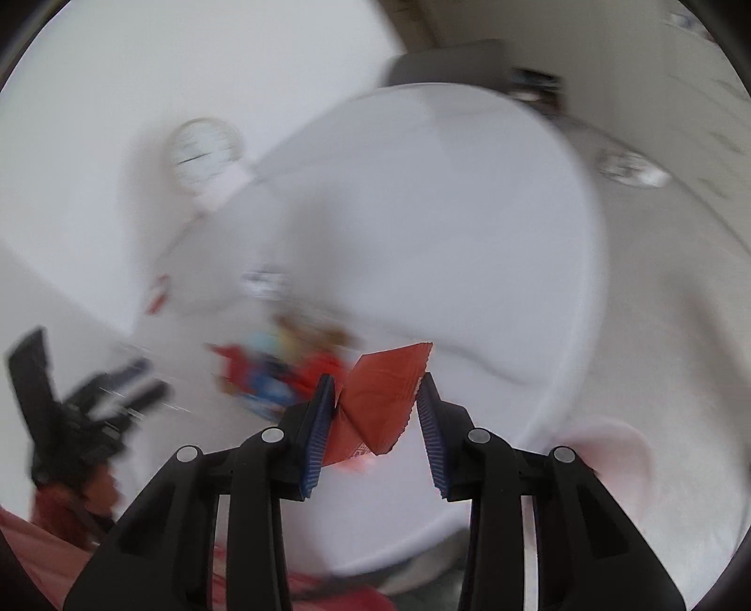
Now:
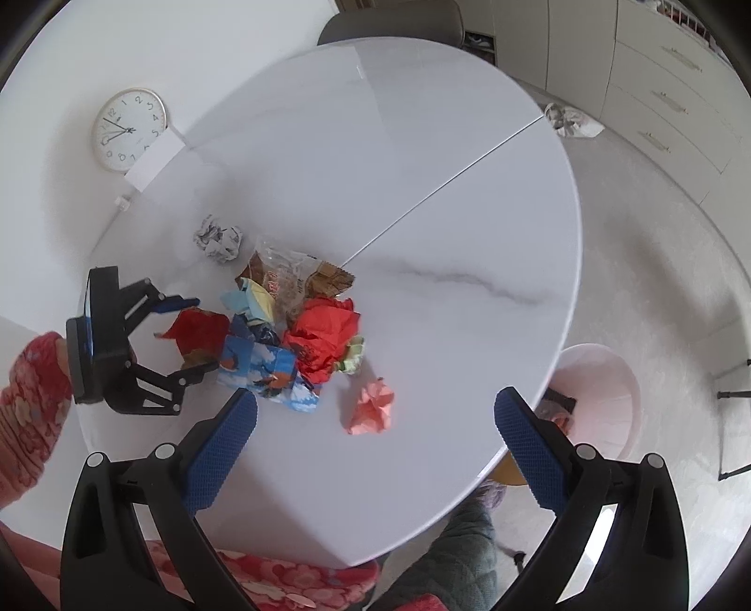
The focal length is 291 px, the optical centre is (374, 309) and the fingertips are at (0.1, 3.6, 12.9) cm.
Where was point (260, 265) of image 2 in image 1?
[293, 321]
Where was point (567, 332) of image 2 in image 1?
[549, 410]
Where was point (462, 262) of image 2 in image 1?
[463, 334]
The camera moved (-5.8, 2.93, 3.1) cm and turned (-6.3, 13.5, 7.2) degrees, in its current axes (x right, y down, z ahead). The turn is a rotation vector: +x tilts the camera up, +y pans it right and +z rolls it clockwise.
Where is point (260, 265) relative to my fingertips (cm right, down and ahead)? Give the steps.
In image 1: (293, 321)
Lens distortion: too large to triangulate
Depth ~ 30.5 cm
Right of the camera ~ -12.7 cm
Down from the camera ~ -4.8 cm
Offset = (right, down, depth) - fingertips = (-12.7, -4.8, 30.5) - (0.1, 3.6, 12.9) = (-12.8, -8.4, 17.6) cm
Between the fingers? no
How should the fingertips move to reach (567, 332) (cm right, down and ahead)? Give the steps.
In image 1: (549, 410)
Lens distortion: large, but it has little effect on this depth
Without the rotation = (549, 410) rotated by (6.3, -13.5, -7.2) degrees = (470, 351)
Parallax in x = 470 - 567 = -97 px
Pixels from centre = 470 - 374 = 96 px
Depth = (focal length * move right - pixels from centre * move ahead) / parallax = (291 * (-5.8) - 96 * 3.1) / (-97) = (-1687.8 - 297.6) / (-97) = -1985.4 / (-97) = 20.5 cm
Right of the camera ~ 16.2 cm
Down from the camera ~ 2.0 cm
Offset = (right, down, depth) - fingertips = (16.2, 2.0, 20.5) - (0.1, 3.6, 12.9) = (16.1, -1.6, 7.6) cm
Between the fingers? no
